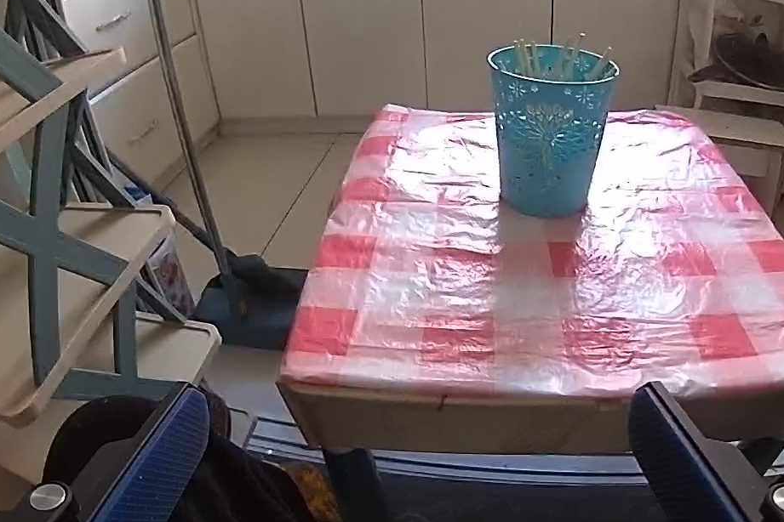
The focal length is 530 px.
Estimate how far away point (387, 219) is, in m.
0.56
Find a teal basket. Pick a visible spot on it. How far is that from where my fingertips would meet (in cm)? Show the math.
Where the fingertips would meet: pixel (413, 377), depth ≈ 13.1 cm
Teal basket: pixel (552, 122), depth ≈ 48.4 cm
Ahead = object depth - fingertip depth = 48.4 - 13.1 = 35.3 cm
Right of the fingertips ≈ 13.3 cm
Down from the fingertips ≈ -14.8 cm
Distance = √(ahead² + right² + down²) = √(35.3² + 13.3² + (-14.8)²) = 40.5 cm
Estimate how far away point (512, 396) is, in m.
0.37
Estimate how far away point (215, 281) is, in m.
1.04
